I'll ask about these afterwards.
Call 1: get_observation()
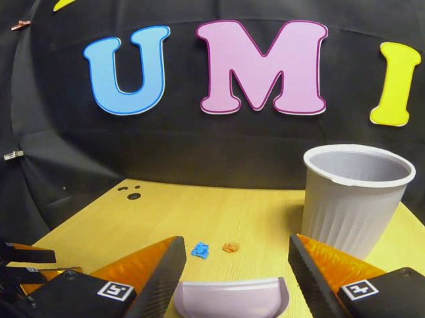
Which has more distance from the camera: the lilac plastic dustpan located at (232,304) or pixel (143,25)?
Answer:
pixel (143,25)
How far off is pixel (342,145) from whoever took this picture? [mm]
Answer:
422
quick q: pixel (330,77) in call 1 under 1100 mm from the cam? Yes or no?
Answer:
yes
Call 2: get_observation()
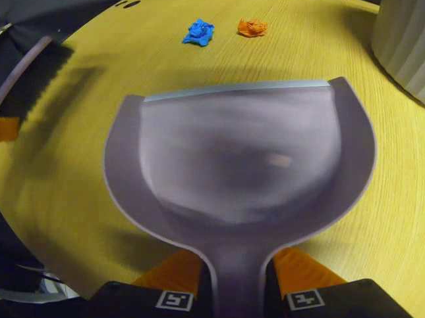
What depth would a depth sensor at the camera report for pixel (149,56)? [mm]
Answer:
256
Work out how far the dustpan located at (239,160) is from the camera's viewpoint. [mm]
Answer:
165
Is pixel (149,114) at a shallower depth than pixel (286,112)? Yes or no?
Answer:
no
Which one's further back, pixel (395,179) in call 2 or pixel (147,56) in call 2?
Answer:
pixel (147,56) in call 2
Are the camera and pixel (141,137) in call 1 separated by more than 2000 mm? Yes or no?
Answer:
no
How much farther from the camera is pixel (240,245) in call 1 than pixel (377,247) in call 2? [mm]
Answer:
364
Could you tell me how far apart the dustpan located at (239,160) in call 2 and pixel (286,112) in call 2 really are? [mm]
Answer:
59
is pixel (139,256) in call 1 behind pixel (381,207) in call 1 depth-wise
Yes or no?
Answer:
no
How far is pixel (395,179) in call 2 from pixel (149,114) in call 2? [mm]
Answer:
243
